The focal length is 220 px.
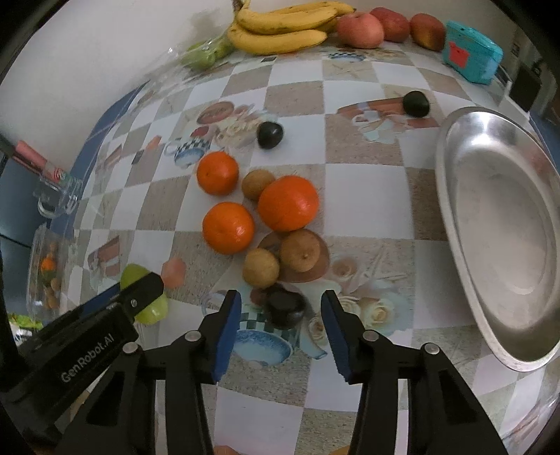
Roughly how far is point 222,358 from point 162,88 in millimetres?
496

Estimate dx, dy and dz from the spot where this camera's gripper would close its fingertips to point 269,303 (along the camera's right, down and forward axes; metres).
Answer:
(-0.007, 0.002, -0.002)

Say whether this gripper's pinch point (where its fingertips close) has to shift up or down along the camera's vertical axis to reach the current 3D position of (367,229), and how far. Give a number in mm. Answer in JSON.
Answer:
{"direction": "up", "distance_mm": 45}

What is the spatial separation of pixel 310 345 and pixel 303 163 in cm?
13.8

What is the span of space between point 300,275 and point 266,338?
50mm

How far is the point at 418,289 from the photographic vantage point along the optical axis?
4.69 inches

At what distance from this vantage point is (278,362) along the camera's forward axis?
129 mm

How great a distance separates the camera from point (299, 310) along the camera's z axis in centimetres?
12.3

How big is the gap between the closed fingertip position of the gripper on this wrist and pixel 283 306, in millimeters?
6

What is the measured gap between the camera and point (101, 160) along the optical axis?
297mm

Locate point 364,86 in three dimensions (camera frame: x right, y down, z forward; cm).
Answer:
(9.5, -17.1, 17.8)

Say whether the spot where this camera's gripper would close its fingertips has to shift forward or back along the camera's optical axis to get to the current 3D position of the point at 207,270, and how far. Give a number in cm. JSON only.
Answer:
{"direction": "forward", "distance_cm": 3.4}

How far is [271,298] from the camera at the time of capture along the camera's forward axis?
0.128 m

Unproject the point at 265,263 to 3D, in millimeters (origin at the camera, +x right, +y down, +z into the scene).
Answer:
(-8, 14, 132)

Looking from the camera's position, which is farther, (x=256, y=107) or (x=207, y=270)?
(x=256, y=107)

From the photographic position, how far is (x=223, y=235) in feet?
0.448

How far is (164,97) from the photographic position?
0.283 metres

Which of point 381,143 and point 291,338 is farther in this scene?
point 381,143

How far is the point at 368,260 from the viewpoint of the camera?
135 mm

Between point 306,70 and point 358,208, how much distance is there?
203 millimetres

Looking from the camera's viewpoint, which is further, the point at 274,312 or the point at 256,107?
the point at 256,107

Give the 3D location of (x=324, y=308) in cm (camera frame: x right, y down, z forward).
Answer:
(2.4, 3.6, 10.8)

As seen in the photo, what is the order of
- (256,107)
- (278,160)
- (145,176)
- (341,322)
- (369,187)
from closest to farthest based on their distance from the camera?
1. (341,322)
2. (369,187)
3. (278,160)
4. (256,107)
5. (145,176)

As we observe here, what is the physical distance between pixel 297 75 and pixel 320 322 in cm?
26.6

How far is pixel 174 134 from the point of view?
23.5cm

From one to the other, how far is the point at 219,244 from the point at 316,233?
2.63 inches

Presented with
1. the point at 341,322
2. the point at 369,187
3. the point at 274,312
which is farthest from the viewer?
the point at 369,187
